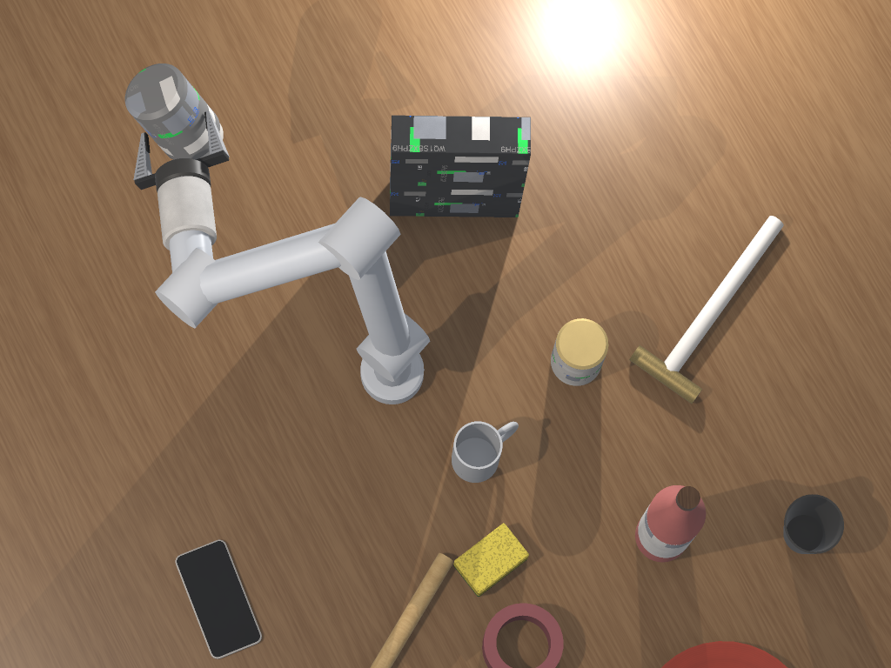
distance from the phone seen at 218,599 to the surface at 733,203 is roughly 0.9 meters
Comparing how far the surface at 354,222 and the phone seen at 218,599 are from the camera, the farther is the phone seen at 218,599.
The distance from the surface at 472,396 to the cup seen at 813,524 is 0.5 meters.
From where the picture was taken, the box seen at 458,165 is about 3.3 meters away.
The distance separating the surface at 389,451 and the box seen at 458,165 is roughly 0.4 meters.
